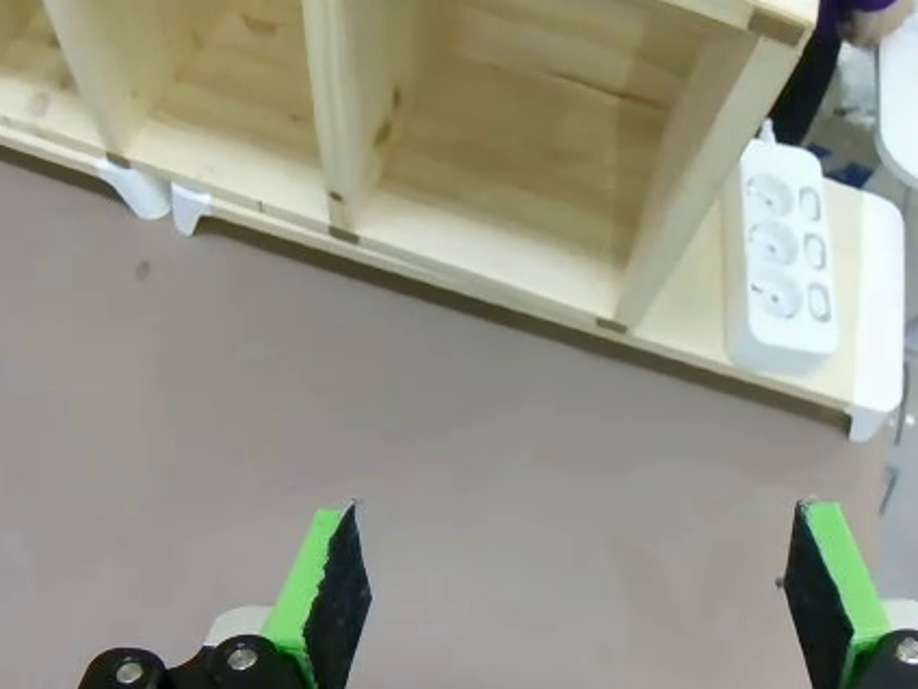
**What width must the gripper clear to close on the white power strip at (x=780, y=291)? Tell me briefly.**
About 0.076 meters.

